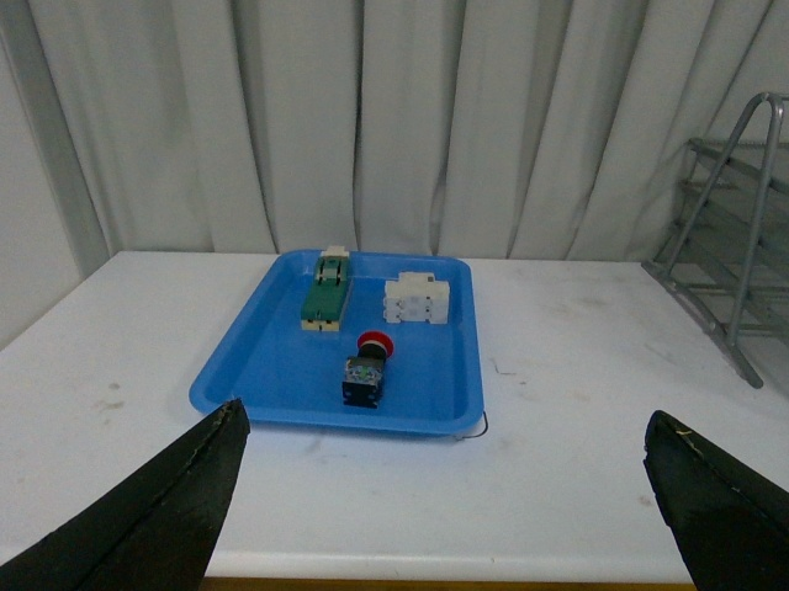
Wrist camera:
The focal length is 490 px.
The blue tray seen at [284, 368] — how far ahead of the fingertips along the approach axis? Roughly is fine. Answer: 13 in.
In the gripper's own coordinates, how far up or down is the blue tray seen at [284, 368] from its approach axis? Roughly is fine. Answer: 10 in down.
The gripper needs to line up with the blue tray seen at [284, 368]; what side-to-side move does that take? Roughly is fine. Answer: 5 in to the left.
